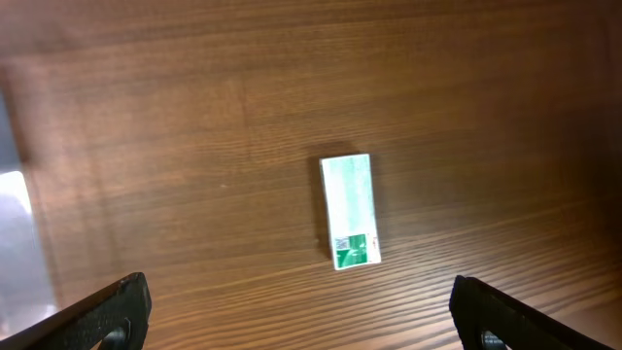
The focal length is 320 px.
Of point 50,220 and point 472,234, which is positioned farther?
point 472,234

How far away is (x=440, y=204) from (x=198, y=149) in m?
0.29

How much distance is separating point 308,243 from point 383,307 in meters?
0.12

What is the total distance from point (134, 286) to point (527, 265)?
0.46 meters

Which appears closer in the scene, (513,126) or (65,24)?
(65,24)

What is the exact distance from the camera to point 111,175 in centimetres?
32.6

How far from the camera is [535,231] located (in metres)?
0.40

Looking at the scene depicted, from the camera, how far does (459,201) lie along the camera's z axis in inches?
15.00

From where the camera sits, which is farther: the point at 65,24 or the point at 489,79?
the point at 489,79

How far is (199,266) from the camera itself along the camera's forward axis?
13.54 inches

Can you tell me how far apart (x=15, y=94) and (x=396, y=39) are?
40.0 centimetres

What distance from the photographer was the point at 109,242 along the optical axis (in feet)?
1.08

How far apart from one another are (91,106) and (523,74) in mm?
491

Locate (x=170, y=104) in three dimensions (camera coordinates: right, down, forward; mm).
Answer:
(-144, -73, 330)

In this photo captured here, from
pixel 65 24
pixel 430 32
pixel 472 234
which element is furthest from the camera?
pixel 472 234

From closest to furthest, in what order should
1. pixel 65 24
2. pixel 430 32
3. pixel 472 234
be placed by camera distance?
1. pixel 65 24
2. pixel 430 32
3. pixel 472 234

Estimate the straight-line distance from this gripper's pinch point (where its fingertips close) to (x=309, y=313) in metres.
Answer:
0.30

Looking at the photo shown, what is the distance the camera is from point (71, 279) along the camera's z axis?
327 millimetres

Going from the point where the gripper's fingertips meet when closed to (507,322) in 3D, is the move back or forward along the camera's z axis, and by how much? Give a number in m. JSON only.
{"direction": "back", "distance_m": 0.024}

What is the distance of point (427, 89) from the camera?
0.37 metres

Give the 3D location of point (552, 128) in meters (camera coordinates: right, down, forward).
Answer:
(0.307, -0.056, 0.392)

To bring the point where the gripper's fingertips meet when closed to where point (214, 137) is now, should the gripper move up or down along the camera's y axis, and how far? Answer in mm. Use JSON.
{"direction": "up", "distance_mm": 74}

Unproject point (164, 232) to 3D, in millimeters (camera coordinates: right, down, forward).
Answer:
(-154, 63, 337)

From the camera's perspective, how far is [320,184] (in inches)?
14.03

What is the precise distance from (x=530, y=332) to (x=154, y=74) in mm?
359

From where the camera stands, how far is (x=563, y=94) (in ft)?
1.28

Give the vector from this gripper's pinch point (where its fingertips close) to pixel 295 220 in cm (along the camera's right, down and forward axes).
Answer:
(-1.4, 1.7, 26.0)
